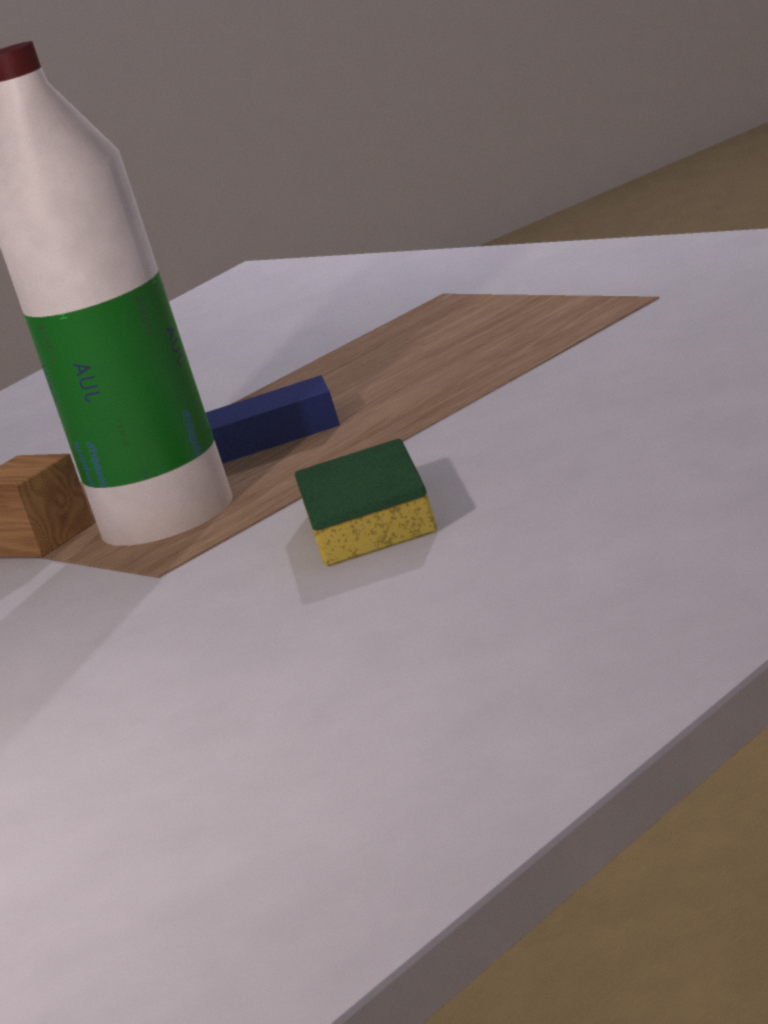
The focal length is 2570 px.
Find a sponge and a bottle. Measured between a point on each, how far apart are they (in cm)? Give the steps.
Sponge: pixel (365, 502), depth ~ 147.0 cm
Bottle: pixel (100, 316), depth ~ 155.9 cm
Difference across the image ~ 19.7 cm
Depth difference = 155.9 - 147.0 = 8.9 cm
Total distance = sqrt(difference across the image**2 + depth difference**2) = sqrt(19.7**2 + 8.9**2) = 21.6 cm
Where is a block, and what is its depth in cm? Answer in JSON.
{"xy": [272, 419], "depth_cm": 171.6}
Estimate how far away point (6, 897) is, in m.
1.18
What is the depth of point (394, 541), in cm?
147.4
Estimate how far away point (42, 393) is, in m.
2.05
